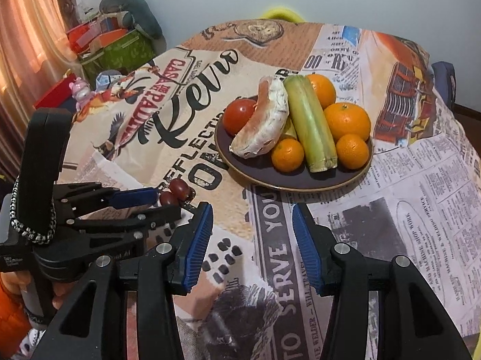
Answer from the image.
Q1. Measuring distance in pixels from the image's bottom edge, which of the grapes at (175, 191) or the pomelo segment is closer?
A1. the grapes

Q2. Which direction, right or left in the image, do you nudge the grapes at (175, 191) to move it farther from the pomelo segment?
A2. left

Q3. From the camera's view, which side of the pomelo segment faces away from the grapes at (175, 191), left or right, so a sideways reach there won't hit the grapes at (175, 191)?
A3. right

Q4. Cropping away the lower part of the picture bit by bit, which of the grapes at (175, 191) or the pomelo segment is the last to remain?
A4. the pomelo segment

